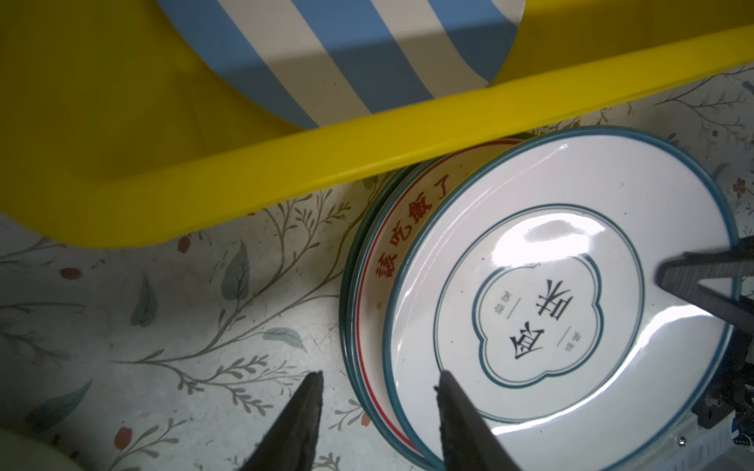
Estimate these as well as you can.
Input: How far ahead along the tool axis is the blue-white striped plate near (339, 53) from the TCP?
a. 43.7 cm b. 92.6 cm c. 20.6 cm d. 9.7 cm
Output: d
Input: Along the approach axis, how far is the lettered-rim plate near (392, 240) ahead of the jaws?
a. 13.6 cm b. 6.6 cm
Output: b
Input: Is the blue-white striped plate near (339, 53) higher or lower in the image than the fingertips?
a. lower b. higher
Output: b
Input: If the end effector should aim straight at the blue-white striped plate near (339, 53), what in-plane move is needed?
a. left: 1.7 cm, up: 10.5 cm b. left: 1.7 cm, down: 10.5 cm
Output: a
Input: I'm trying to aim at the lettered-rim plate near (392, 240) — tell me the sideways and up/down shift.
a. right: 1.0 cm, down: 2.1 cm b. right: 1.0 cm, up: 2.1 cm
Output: b
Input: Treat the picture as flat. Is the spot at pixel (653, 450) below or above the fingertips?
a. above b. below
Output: b
